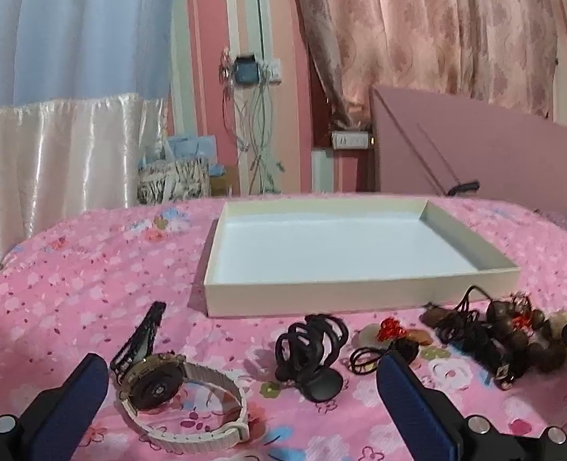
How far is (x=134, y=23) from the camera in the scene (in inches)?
23.78

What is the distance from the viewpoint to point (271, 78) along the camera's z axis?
3.764ft

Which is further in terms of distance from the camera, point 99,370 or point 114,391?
point 114,391

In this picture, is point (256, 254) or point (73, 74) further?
point (73, 74)

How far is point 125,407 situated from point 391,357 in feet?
0.487

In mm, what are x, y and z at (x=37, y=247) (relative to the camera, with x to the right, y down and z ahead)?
(-371, 17, 398)

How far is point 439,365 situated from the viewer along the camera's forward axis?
0.210 metres

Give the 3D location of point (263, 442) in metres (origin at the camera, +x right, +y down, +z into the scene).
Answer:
(-0.008, 0.118, 0.157)

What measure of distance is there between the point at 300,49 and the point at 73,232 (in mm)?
1053

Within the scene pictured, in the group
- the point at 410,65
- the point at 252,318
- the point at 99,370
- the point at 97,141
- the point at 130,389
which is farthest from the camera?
the point at 410,65

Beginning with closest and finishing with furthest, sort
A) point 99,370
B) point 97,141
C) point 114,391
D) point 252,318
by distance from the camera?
point 99,370, point 114,391, point 252,318, point 97,141

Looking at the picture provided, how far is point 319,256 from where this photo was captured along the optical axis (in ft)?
1.257

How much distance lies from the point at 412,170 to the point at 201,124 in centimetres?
82.3

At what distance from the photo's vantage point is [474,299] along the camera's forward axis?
289mm

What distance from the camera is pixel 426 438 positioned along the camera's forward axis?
0.068 meters

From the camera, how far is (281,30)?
3.590ft

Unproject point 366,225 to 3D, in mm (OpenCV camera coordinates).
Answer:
(124, -9, 482)

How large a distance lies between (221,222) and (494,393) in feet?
1.195

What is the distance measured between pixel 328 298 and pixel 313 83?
1.103 meters

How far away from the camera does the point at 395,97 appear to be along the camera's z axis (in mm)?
1147

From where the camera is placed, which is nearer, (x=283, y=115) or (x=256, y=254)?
(x=256, y=254)

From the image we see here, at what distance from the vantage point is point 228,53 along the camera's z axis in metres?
1.112

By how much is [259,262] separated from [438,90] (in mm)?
1264
